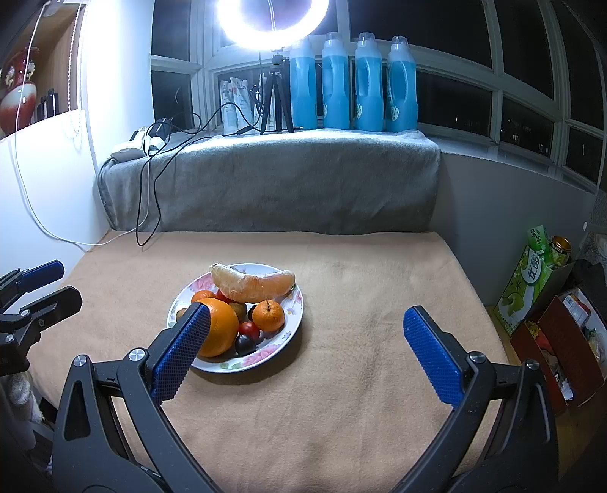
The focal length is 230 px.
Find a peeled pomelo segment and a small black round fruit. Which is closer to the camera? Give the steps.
Peeled pomelo segment: at (243, 288), depth ≈ 27.7 cm
Small black round fruit: at (245, 346), depth ≈ 22.9 cm
Compare the depths: 22.9 < 27.7
Answer: small black round fruit
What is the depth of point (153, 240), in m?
0.474
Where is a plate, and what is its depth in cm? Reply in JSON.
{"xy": [272, 343], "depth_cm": 23.3}
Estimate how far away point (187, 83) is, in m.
0.870
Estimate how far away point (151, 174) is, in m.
0.432
